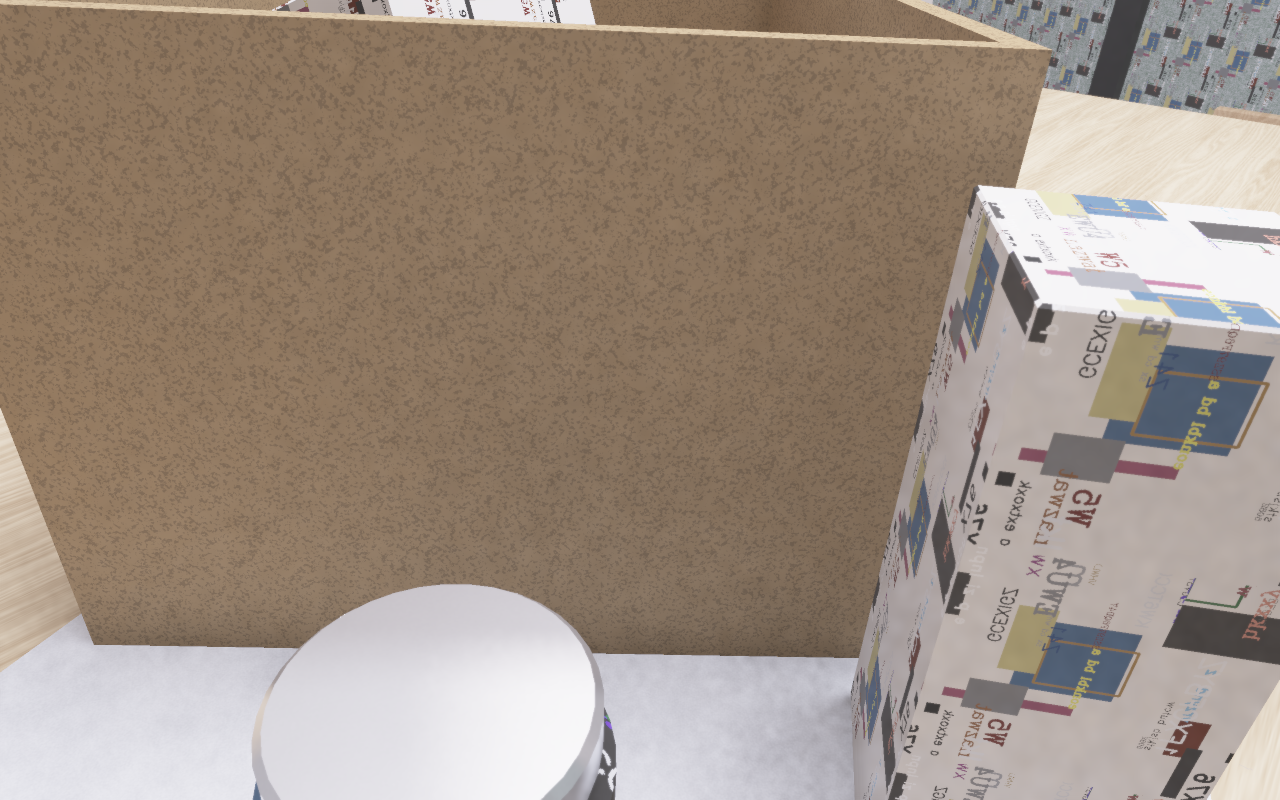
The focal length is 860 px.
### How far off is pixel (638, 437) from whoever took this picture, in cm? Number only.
27.8

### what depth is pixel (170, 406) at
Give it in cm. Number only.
26.9

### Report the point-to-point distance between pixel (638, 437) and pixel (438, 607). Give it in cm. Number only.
9.9

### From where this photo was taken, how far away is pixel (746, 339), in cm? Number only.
26.0

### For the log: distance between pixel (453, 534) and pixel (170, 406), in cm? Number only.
9.8

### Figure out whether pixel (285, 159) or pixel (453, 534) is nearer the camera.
pixel (285, 159)

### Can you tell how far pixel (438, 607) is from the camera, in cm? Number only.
19.7

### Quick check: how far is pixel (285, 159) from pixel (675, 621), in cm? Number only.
20.3

